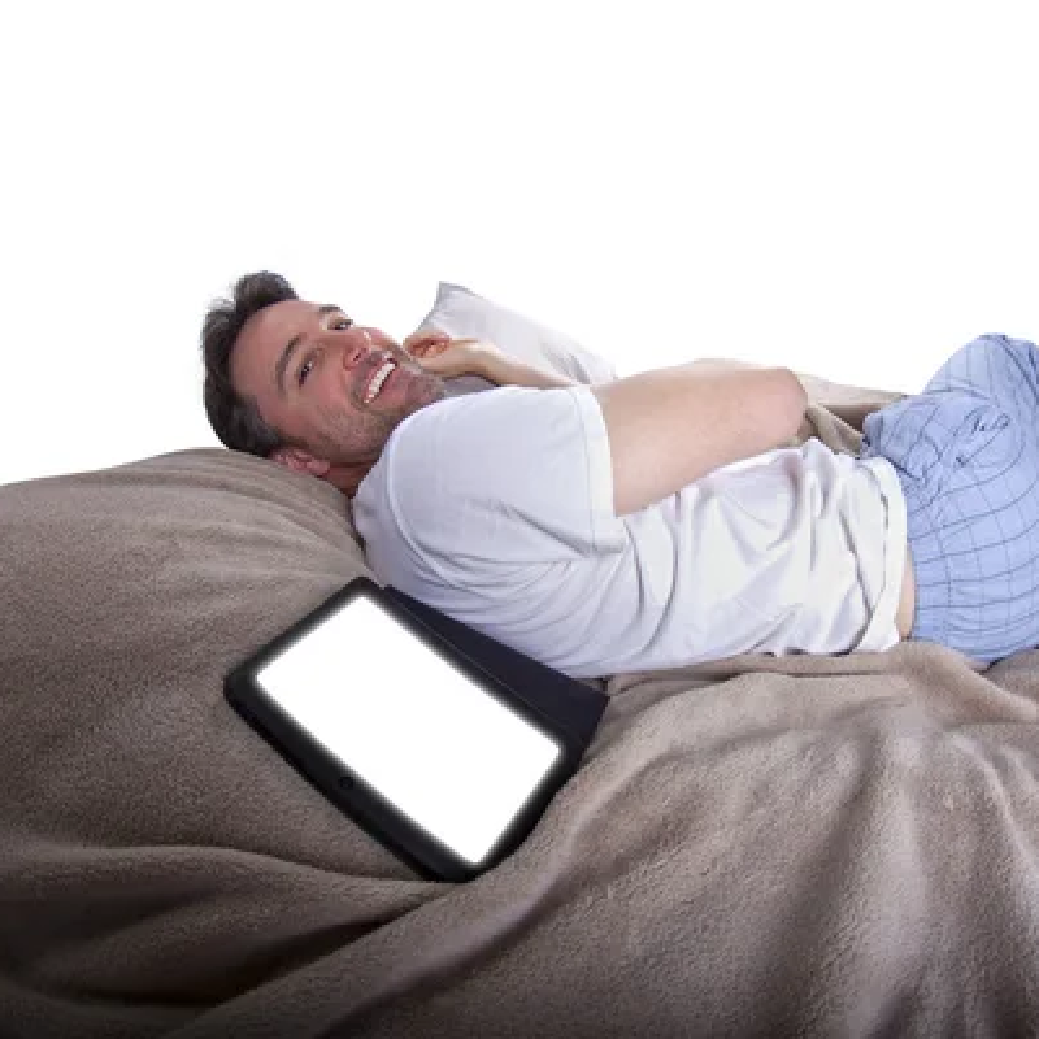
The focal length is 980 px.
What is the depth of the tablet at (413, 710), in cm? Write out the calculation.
Edges: (265, 644), (529, 835)
Actual size ≈ 26.2 cm
Apparent size = √((529 - 265)² + (835 - 644)²) = 326 px
Distance from the camera = focal length × actual size / apparent size = 980 × 26.2 / 326 = 78.8 cm
